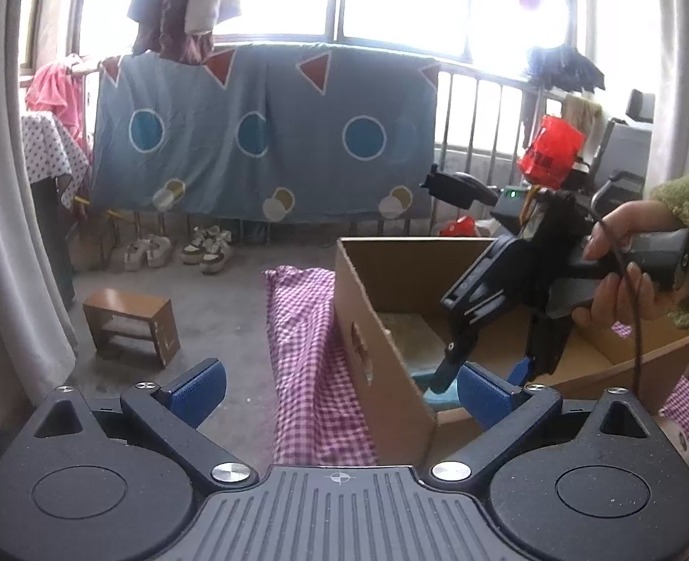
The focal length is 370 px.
| pixel <129, 521> distance from the draped bedsheet near <260, 133> (centimetres) | 170.7 |
| farther from camera (pixel <76, 172> vs pixel <319, 82>) | pixel <319, 82> |
| the draped bedsheet near <260, 133> distance from lens (centimetres) | 156.1 |
| 3D dist pixel <319, 82> to pixel <76, 172> (centimetres) | 109.7 |
| depth of pixel <129, 521> (centimetres) | 4.2 |
